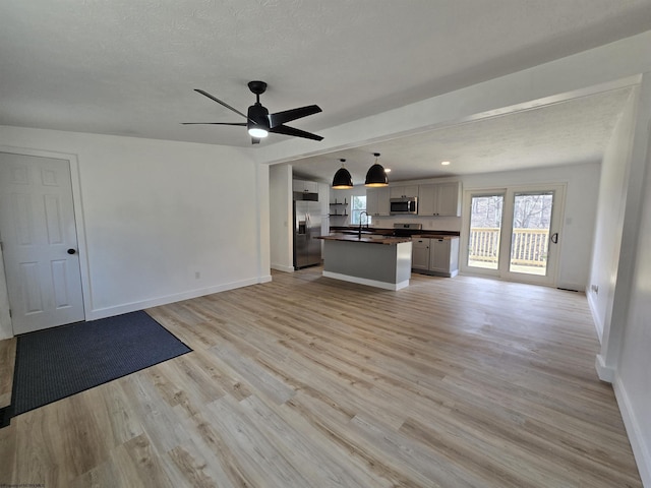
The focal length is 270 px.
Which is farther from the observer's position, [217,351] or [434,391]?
[217,351]

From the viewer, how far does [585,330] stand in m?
3.26

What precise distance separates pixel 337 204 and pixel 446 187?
3463 millimetres

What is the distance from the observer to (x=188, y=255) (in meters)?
4.37

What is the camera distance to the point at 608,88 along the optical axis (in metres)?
1.92

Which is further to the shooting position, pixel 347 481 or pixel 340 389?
pixel 340 389

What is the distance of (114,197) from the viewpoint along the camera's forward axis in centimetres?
364

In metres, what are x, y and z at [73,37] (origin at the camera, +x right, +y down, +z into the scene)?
(-1.52, -1.25, 1.63)

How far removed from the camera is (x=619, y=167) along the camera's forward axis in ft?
8.95

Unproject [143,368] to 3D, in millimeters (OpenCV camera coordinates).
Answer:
(-1652, 1134, 2455)

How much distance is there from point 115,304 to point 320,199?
5271mm

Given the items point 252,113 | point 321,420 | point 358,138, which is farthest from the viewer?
point 358,138

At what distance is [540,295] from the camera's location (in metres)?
4.75

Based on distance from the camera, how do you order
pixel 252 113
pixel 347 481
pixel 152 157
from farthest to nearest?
pixel 152 157 → pixel 252 113 → pixel 347 481

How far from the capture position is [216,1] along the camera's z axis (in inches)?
55.2

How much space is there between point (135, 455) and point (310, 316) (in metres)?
2.29

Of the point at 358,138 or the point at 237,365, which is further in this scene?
the point at 358,138

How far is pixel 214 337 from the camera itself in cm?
306

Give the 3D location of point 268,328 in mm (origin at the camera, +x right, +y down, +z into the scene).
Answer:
(-697, 1030, 3273)

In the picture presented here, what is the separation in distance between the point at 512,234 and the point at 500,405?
4939 millimetres

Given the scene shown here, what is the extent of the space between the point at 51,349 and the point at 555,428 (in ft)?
14.7

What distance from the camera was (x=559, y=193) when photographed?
521 centimetres

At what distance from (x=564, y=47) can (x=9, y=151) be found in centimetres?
530
